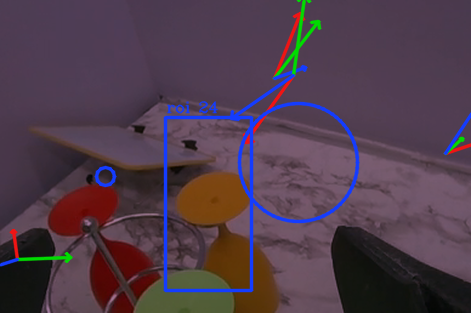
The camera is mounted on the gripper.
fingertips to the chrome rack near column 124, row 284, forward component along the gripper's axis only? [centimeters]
approx. 14.5 cm
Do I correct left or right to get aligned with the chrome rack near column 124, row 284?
left
